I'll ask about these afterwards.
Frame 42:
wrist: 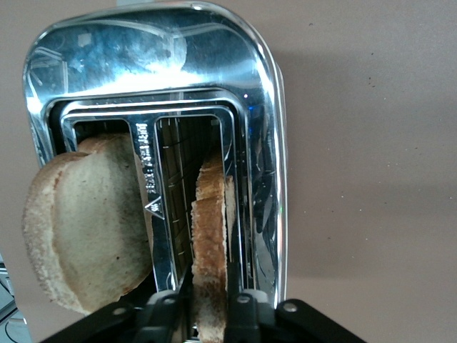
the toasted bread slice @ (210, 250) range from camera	132 millimetres
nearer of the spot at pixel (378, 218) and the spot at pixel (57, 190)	the spot at pixel (57, 190)
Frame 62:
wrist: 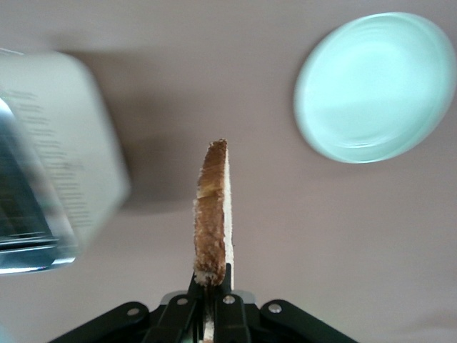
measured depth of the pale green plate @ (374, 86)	385 millimetres
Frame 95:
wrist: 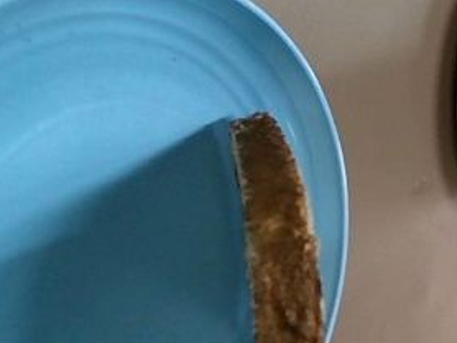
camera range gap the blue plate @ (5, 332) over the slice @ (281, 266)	51 millimetres
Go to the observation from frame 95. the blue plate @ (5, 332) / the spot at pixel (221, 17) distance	120 millimetres
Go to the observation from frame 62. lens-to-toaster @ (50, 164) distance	300 millimetres
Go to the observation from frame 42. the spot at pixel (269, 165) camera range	145 millimetres
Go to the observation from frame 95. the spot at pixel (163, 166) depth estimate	233 millimetres
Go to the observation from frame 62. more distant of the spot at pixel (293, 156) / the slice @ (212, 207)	the spot at pixel (293, 156)
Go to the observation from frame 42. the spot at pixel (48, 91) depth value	151 millimetres
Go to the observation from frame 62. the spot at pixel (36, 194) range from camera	287 millimetres
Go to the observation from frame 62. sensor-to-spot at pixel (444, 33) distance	359 millimetres
